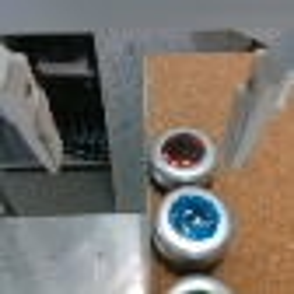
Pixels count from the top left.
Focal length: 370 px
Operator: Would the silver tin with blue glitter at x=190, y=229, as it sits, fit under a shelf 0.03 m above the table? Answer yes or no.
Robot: no
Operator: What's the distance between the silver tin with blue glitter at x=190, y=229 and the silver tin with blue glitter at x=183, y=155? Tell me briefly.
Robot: Straight line: 0.078 m.
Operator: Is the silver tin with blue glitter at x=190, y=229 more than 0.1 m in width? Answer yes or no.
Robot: no
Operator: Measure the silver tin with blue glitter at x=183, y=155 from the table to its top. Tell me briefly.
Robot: It's 0.041 m tall.
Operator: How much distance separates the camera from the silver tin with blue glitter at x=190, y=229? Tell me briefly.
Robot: Looks like 0.300 m.
